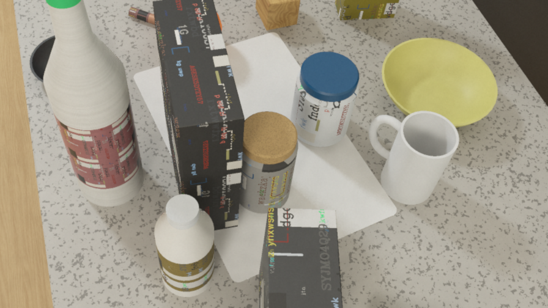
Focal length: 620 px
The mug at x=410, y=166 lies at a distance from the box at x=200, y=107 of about 26.8 cm.
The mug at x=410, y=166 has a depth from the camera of 69.3 cm.
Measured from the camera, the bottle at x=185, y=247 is 57.8 cm away.
